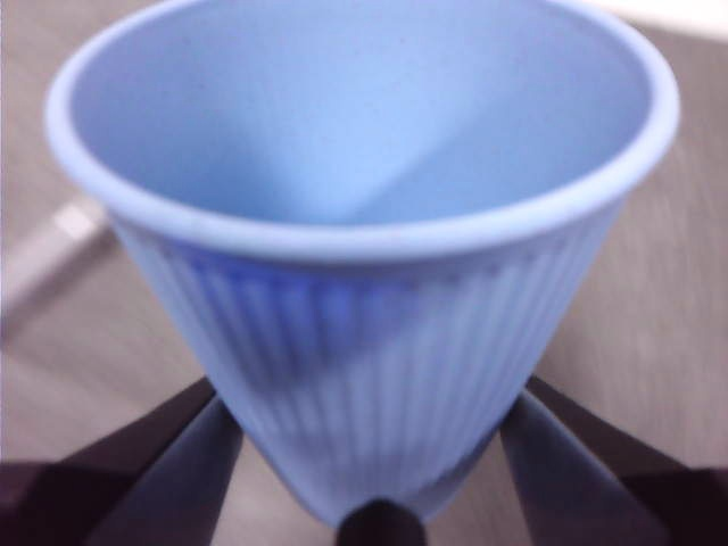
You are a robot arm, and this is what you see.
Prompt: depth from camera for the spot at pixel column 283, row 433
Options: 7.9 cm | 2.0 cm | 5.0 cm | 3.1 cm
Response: 7.9 cm

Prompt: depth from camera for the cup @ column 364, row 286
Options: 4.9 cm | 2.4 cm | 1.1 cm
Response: 4.9 cm

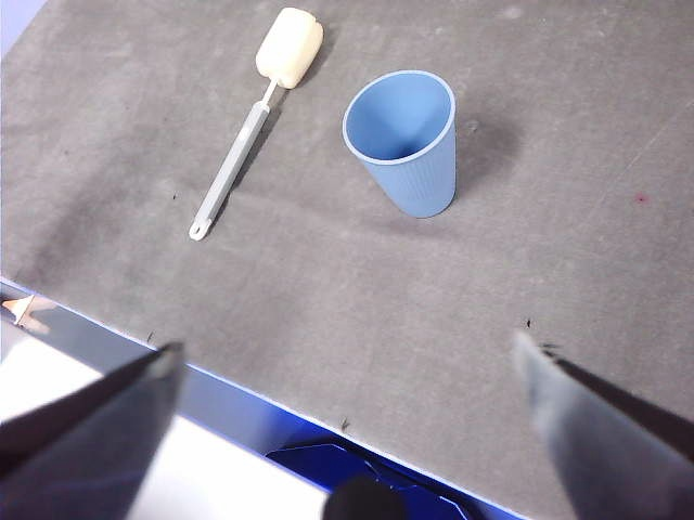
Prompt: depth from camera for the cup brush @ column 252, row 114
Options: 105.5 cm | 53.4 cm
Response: 53.4 cm

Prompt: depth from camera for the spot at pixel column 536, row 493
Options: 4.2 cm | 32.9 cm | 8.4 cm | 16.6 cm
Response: 32.9 cm

